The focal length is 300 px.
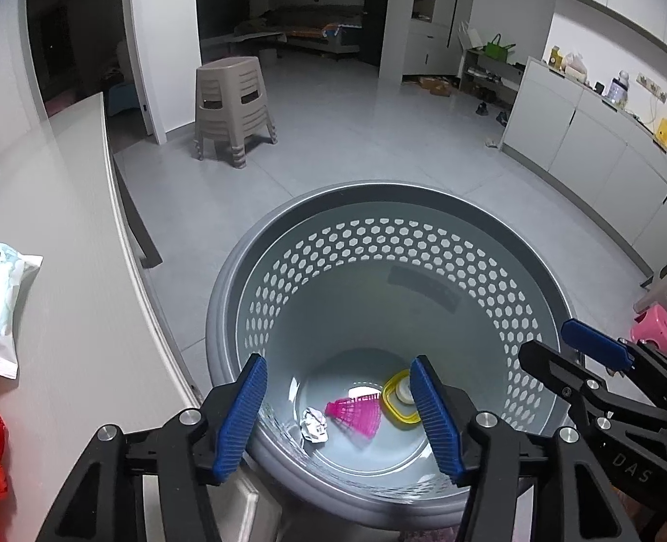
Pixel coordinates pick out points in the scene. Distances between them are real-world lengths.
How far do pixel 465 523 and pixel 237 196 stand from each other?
1.491m

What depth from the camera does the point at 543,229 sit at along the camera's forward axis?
137.3cm

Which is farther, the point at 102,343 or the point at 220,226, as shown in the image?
the point at 220,226

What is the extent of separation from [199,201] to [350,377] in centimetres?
128.5

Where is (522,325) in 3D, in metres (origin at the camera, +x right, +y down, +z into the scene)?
(0.169, 0.047, 0.225)

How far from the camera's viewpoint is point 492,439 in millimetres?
61

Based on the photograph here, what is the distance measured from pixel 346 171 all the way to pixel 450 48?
9.425ft

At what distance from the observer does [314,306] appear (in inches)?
12.41

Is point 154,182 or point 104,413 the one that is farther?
point 154,182

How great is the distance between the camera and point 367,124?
1994mm

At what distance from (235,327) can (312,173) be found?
1455 mm

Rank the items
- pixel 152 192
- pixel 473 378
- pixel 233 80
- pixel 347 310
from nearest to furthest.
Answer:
pixel 473 378, pixel 347 310, pixel 233 80, pixel 152 192

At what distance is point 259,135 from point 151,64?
974 millimetres

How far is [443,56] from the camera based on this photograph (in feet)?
9.189

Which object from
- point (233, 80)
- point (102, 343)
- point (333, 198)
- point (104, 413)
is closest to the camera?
point (104, 413)

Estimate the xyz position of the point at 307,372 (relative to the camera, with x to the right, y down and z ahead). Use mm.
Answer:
(-34, 131, 370)

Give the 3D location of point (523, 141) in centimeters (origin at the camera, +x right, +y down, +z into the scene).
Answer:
(138.7, -97.6, 172.6)

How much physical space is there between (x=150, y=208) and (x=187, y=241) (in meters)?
0.405

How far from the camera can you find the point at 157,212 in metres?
1.306

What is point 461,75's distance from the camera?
298.0 centimetres

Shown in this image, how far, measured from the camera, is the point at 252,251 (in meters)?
0.201

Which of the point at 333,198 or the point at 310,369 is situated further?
the point at 310,369

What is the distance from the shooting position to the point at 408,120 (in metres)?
2.115
